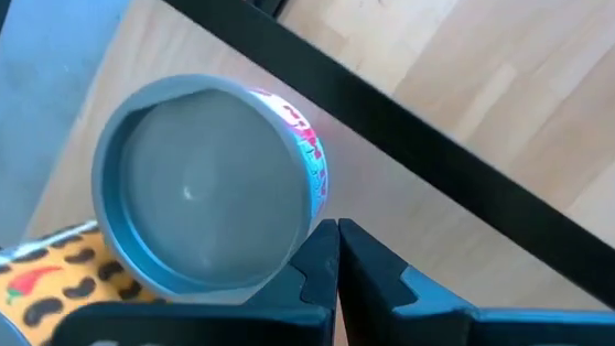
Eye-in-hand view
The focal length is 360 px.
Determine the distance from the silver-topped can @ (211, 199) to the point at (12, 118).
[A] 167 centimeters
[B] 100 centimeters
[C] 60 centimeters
[A] 167 centimeters

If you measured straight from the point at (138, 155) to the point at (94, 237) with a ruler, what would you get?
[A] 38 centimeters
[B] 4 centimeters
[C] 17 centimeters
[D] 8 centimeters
[B] 4 centimeters

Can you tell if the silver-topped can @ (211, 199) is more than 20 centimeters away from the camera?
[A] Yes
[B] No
[B] No

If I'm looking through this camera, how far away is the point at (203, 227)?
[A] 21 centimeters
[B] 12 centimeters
[B] 12 centimeters

